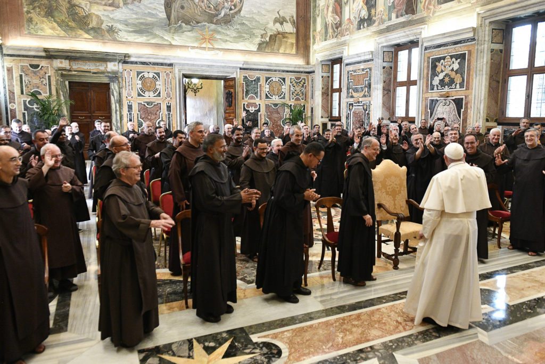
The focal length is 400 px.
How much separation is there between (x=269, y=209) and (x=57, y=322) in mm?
2395

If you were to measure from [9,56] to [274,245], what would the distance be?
14.0 m

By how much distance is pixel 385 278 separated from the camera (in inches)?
204

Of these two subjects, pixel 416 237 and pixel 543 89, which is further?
pixel 543 89

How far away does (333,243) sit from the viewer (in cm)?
502

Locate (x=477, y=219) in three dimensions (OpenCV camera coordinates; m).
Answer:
(2.94, 0.54, 5.79)

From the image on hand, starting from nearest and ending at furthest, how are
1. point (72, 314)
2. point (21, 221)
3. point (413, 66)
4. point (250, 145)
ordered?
point (21, 221), point (72, 314), point (250, 145), point (413, 66)

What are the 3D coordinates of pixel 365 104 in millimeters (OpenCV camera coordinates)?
(3379, -2791, 14578)

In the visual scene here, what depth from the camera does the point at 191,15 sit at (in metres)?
16.1

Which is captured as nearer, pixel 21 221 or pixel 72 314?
pixel 21 221

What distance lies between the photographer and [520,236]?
19.9 feet

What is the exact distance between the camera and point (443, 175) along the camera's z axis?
147 inches

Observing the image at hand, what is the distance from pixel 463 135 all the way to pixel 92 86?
507 inches

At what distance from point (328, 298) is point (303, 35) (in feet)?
50.4

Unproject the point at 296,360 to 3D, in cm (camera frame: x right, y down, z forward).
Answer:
(20, 149, 338)

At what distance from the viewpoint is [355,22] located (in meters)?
14.7

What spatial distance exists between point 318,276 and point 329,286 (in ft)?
1.20

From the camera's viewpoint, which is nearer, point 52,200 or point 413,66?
point 52,200

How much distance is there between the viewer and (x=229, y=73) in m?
16.6

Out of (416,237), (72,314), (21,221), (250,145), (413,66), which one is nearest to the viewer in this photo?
(21,221)

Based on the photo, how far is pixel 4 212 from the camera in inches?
123

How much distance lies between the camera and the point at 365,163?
4715 millimetres

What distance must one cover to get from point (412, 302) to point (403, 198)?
2.15 m
